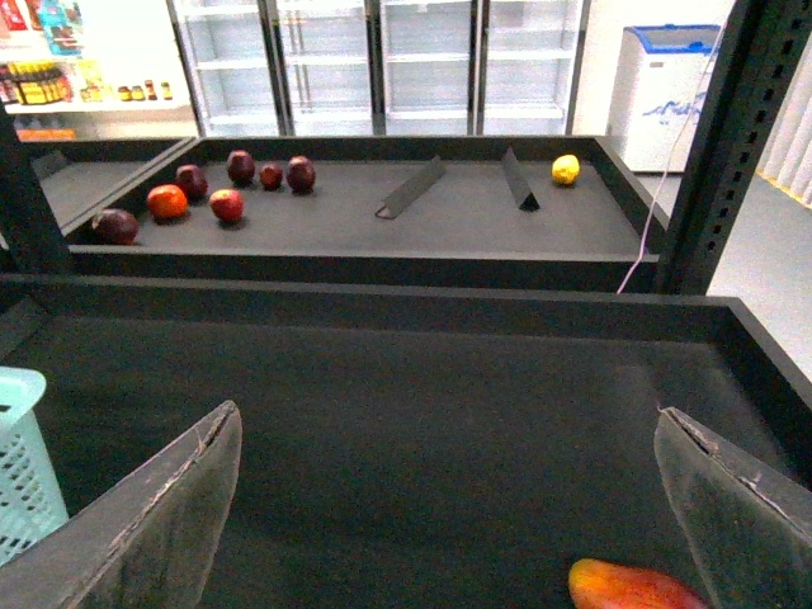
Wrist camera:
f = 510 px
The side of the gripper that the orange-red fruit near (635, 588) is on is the right.
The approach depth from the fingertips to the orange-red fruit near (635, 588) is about 7.0in.
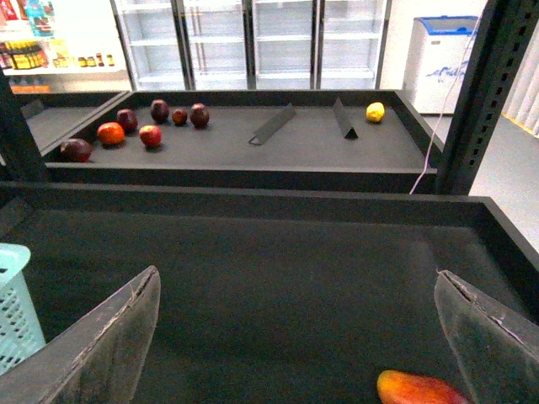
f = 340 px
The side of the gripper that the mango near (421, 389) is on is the right.
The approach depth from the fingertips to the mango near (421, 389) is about 7.0in.
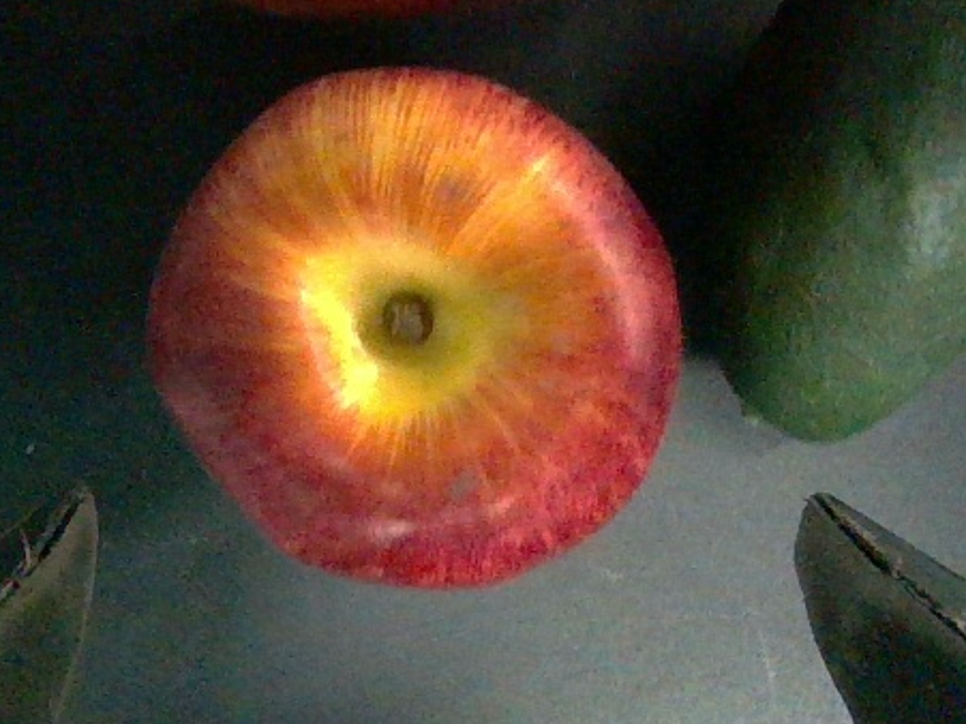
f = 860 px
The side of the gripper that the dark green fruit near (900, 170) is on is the right.
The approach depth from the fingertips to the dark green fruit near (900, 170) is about 1.6in.
